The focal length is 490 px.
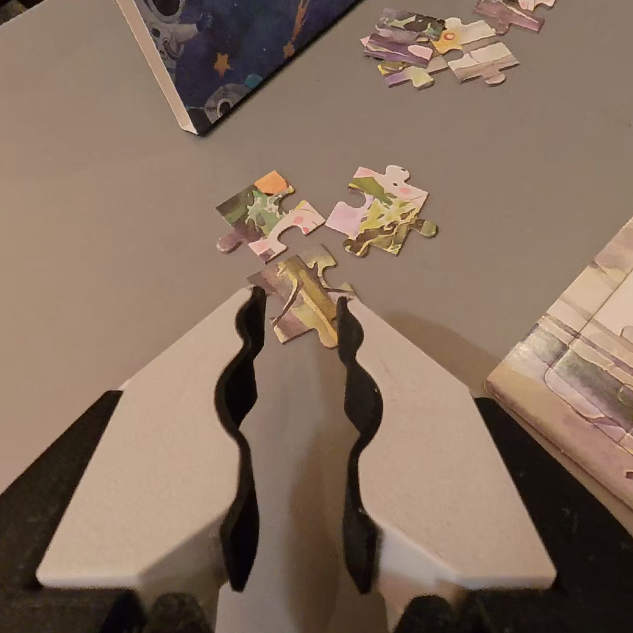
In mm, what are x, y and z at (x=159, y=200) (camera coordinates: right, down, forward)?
(-66, -47, 209)

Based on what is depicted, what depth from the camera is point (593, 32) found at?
25.2cm

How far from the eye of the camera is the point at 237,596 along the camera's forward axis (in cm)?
14.1

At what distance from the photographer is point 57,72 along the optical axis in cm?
24.4

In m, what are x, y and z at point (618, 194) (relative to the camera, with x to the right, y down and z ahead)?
(0.123, -0.049, 0.208)

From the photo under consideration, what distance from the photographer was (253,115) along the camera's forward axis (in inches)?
9.05

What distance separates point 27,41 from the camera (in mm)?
254

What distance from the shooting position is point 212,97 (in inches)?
8.58

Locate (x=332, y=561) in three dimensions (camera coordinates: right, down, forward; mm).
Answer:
(5, 76, 146)

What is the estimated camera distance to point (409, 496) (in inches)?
2.89

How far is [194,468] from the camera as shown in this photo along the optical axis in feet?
0.254

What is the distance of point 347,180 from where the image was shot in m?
0.213
